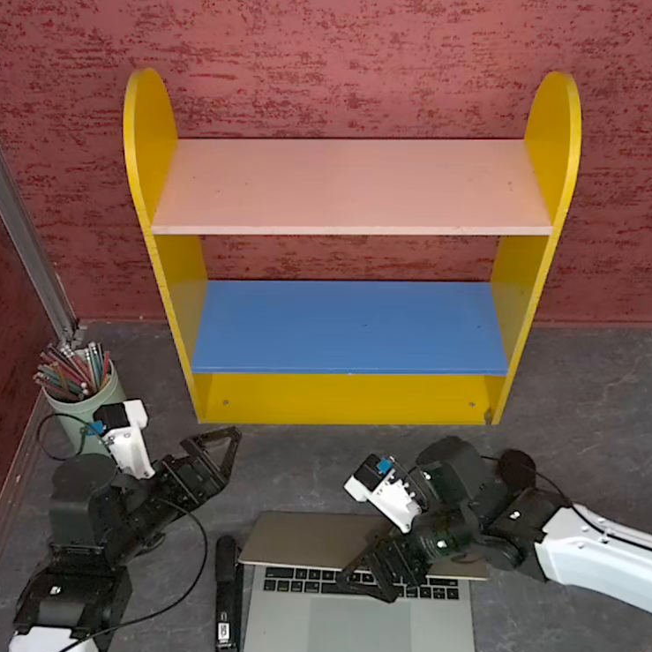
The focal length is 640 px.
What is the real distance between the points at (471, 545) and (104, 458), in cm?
37.3
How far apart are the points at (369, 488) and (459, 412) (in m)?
0.392
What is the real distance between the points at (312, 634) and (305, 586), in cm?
6.8
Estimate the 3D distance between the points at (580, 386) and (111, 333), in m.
0.878
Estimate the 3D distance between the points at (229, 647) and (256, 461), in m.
0.305
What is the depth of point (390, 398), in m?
1.105
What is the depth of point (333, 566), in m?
0.773
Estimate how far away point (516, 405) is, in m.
1.121
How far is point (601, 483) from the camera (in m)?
1.027
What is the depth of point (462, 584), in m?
0.899
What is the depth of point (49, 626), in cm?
53.7
